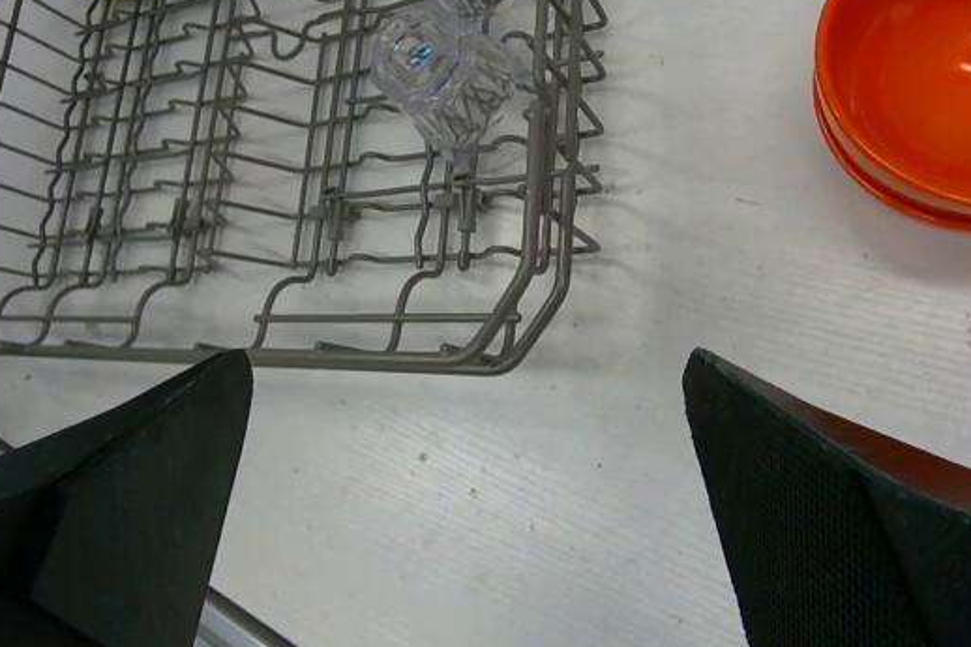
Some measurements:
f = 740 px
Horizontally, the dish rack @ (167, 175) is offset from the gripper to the left.
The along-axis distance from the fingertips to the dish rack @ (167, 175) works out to 27.7 cm.
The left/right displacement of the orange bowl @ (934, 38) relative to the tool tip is 16.5 cm to the right.
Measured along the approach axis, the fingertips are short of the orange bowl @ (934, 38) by 14.1 cm.
